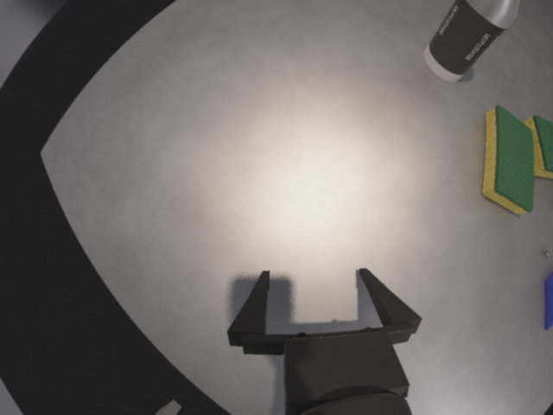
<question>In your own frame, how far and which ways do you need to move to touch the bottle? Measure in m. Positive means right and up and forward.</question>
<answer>(0.142, 0.209, 0.023)</answer>
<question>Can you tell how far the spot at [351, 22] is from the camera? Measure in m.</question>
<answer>0.216</answer>
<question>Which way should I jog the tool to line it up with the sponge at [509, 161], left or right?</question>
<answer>right</answer>
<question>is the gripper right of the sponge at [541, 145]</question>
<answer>no</answer>
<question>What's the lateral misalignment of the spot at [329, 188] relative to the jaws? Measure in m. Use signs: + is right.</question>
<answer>0.014</answer>
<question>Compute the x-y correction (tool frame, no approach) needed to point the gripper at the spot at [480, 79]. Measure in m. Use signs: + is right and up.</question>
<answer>(0.224, 0.191)</answer>
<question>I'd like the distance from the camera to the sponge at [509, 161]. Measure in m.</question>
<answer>0.159</answer>
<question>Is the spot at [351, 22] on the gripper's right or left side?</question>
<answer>right</answer>
